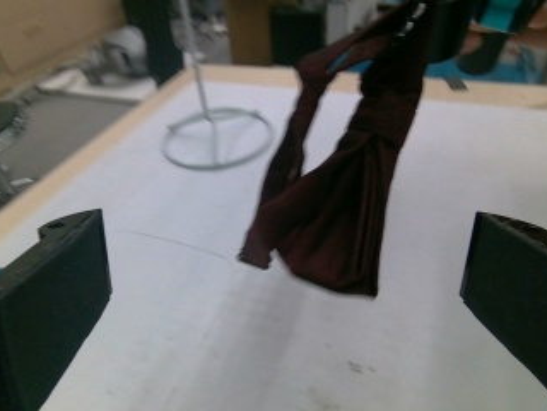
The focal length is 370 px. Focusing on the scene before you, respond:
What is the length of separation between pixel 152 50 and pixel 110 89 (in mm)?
691

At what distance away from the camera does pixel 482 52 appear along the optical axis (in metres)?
0.218

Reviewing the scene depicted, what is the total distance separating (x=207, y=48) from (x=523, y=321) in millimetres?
2795

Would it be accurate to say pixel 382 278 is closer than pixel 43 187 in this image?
Yes

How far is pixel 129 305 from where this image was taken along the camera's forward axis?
0.915ft

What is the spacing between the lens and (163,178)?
0.400 meters

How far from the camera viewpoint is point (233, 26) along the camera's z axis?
6.753 feet

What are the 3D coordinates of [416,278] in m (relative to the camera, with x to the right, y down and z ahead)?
(0.106, 0.054, 0.285)

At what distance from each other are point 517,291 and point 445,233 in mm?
256

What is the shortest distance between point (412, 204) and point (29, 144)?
2.010 m

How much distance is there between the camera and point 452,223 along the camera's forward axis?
326mm

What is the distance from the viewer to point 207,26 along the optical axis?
2959mm

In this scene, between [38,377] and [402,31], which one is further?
[402,31]

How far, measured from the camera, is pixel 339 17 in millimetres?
1824

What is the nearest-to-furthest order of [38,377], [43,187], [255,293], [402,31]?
1. [38,377]
2. [402,31]
3. [255,293]
4. [43,187]

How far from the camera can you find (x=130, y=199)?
37.7cm

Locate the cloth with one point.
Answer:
(351,214)

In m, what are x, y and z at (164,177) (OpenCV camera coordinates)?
(-0.120, -0.031, 0.402)
